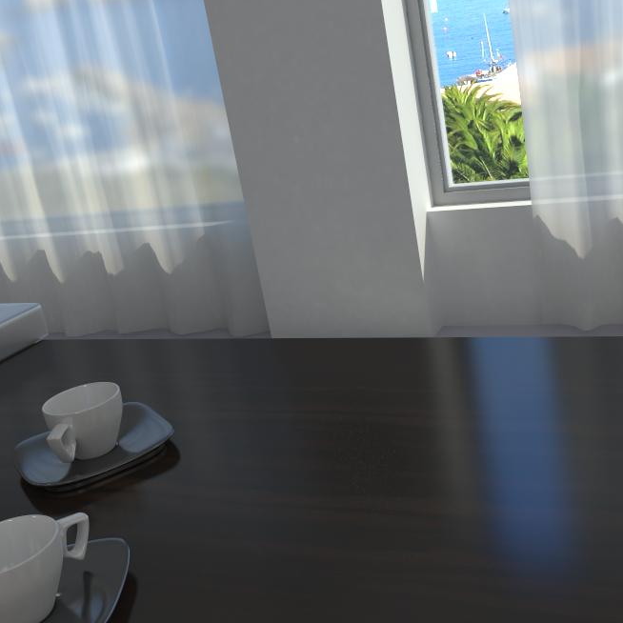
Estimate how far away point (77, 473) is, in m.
0.856
